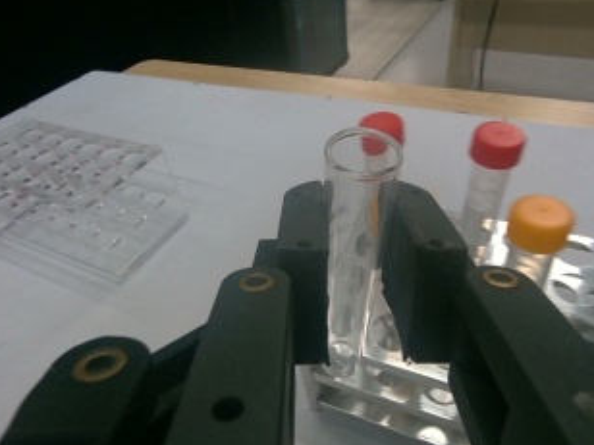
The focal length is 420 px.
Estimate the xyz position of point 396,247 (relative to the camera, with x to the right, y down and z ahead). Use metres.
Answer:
(0.021, 0.005, 0.088)

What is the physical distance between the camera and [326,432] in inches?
8.64

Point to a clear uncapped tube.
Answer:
(353, 251)

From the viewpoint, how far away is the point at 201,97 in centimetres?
55.2

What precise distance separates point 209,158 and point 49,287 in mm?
186

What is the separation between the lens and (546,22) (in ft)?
4.25

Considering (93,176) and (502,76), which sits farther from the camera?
(502,76)

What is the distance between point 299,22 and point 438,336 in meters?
1.78

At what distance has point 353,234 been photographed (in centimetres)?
8.9

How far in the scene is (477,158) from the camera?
0.17 m

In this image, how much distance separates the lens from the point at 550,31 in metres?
1.31

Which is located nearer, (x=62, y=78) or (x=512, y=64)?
(x=62, y=78)

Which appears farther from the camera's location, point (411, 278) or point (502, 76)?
point (502, 76)

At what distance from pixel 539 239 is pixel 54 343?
29.4cm

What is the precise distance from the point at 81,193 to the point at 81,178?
22 millimetres

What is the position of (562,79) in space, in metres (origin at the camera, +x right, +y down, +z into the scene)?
(1.217, -0.656, 1.837)

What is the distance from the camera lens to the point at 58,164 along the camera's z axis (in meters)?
0.33

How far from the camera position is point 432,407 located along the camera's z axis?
0.18 meters
